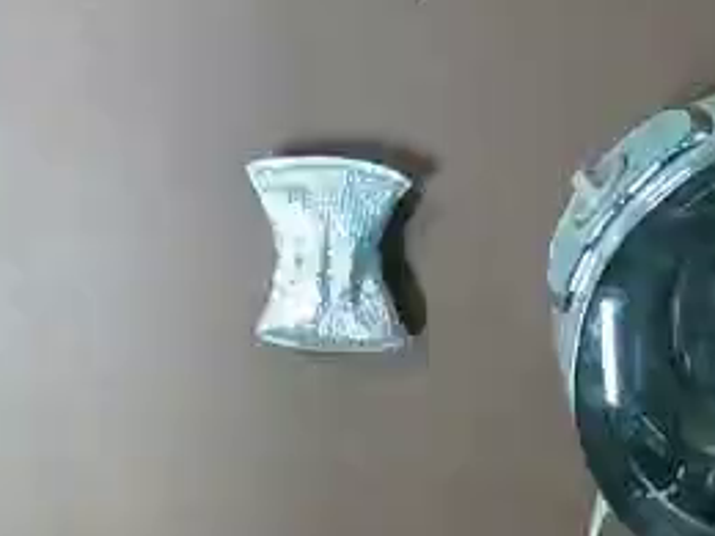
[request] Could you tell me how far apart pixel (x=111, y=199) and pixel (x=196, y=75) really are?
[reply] approximately 93 mm
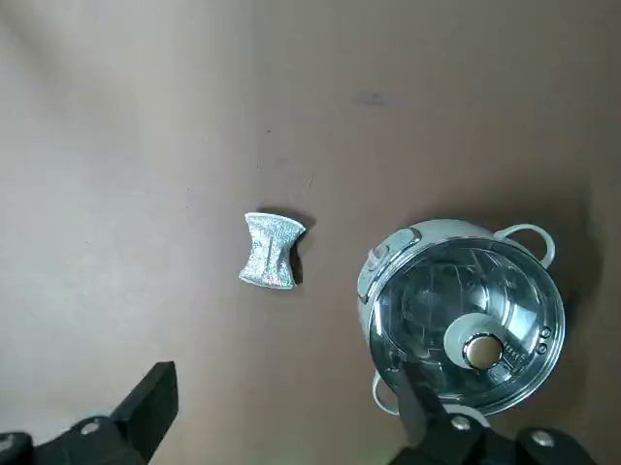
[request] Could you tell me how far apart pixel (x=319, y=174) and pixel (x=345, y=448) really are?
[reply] approximately 476 mm
